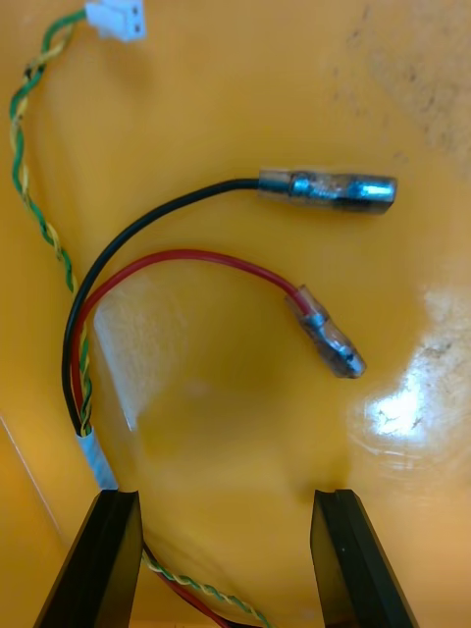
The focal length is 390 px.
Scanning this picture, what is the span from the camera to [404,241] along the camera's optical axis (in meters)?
0.070

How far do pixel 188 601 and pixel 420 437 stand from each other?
0.107 meters

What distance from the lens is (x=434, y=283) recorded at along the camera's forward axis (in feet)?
0.240

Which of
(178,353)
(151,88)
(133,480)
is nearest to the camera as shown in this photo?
(151,88)

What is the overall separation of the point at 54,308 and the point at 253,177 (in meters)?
0.053

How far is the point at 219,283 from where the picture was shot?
79 mm

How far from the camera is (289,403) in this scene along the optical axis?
92 mm

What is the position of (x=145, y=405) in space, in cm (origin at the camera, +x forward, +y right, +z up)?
(9.8, -2.1, -2.3)

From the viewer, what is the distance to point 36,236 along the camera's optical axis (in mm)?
80

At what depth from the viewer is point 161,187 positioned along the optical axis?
2.83 inches

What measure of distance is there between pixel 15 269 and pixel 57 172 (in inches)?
0.98

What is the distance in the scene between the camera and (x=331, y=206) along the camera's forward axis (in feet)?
0.215

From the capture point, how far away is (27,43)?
64mm

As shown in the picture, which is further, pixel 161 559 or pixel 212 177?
pixel 161 559

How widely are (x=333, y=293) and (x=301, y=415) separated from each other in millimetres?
33

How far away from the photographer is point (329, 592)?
0.280 feet

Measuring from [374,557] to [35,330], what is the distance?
0.294ft

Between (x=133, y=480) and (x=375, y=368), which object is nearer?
(x=375, y=368)

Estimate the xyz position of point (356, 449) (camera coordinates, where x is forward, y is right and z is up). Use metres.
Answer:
(0.096, 0.032, -0.034)

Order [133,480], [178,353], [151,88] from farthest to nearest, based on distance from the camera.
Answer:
[133,480]
[178,353]
[151,88]

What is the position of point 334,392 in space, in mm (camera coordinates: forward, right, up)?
(88, 24, -18)

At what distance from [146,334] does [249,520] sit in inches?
2.66
